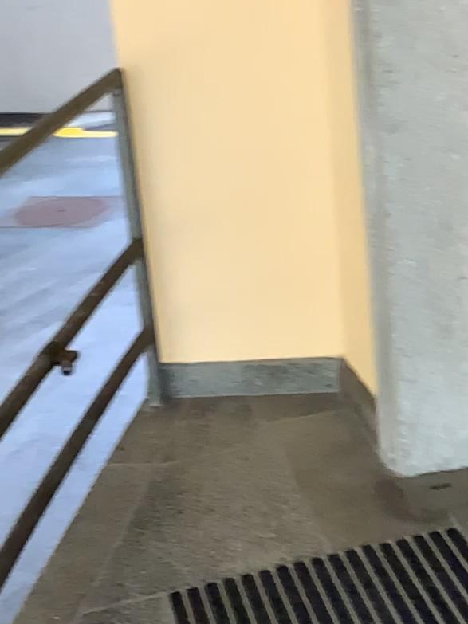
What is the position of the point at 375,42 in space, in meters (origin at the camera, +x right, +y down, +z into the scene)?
(0.30, -0.58, 2.71)

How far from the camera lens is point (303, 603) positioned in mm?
2599

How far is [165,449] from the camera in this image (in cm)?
335

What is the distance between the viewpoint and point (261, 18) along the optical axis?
3.20 metres

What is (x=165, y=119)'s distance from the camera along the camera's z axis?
331 cm

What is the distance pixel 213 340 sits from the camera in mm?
3564

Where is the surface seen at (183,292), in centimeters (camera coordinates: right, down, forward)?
(-14, -5, 352)

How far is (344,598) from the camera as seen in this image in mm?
2598

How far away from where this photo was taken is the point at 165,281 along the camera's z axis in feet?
11.5

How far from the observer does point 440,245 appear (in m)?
2.80

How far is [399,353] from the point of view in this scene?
2.95 m

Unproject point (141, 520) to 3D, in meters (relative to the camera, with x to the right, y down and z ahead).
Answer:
(-0.21, 0.48, 3.01)
